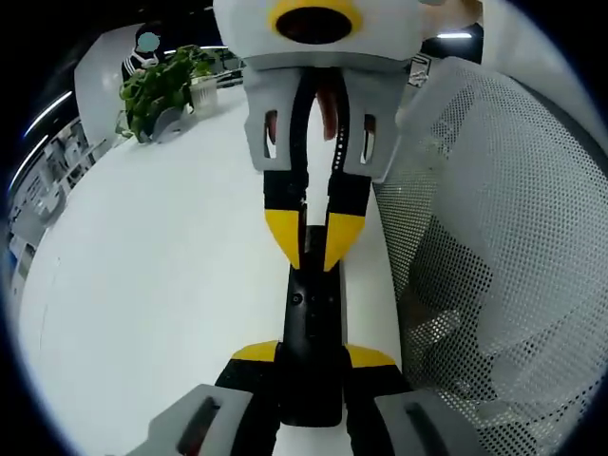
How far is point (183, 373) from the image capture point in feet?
0.341

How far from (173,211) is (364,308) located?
24.3cm

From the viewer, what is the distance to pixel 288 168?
0.105m

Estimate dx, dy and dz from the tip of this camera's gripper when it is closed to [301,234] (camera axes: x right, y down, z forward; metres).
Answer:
(-0.005, -0.056, 0.005)

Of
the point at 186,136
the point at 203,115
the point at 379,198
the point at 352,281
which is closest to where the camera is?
the point at 352,281

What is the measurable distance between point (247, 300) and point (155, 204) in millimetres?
213

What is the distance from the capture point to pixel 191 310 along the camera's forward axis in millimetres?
137

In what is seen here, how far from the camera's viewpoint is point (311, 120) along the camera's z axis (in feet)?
1.269

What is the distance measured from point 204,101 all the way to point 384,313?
669mm

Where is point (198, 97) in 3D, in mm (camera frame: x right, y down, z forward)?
(-342, -428, 399)

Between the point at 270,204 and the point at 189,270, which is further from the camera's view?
the point at 189,270

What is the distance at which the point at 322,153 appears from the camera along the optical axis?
28.4 cm

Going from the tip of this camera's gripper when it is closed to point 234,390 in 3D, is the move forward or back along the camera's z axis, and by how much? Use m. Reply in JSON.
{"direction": "back", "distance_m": 0.068}

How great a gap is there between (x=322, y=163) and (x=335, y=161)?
17.1 centimetres

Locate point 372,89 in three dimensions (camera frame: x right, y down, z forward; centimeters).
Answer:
(3.0, -7.8, 7.7)

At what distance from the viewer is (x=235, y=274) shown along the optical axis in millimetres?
160

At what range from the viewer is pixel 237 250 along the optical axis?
17.5cm

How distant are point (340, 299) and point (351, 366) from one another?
64mm

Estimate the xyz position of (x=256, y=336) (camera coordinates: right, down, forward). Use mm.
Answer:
(-41, 68, 130)

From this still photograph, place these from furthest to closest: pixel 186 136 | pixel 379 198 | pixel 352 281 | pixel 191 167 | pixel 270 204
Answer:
pixel 186 136 > pixel 191 167 > pixel 379 198 > pixel 352 281 > pixel 270 204

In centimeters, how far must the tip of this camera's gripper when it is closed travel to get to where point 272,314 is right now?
3.3

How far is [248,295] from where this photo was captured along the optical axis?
0.149 metres

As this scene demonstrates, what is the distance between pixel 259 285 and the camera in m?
0.155

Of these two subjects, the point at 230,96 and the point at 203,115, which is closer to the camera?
the point at 203,115

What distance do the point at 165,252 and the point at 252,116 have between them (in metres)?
0.167

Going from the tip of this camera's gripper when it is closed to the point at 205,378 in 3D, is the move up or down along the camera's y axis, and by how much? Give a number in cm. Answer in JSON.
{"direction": "down", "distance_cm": 4.9}

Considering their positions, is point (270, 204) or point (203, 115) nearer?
point (270, 204)
